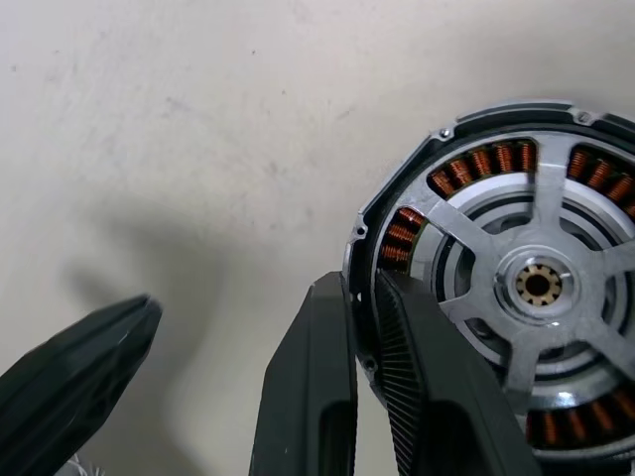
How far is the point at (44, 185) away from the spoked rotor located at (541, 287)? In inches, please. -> 9 in
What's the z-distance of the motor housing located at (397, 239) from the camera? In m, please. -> 0.10 m
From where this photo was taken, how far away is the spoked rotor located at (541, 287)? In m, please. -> 0.09 m
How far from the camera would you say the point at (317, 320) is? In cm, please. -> 7 cm
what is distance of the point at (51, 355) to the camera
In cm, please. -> 11 cm
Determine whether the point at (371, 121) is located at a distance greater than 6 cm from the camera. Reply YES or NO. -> YES
